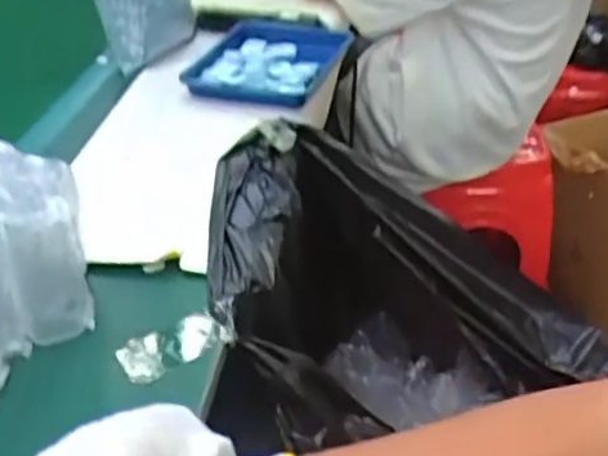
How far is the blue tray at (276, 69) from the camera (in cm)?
93.9
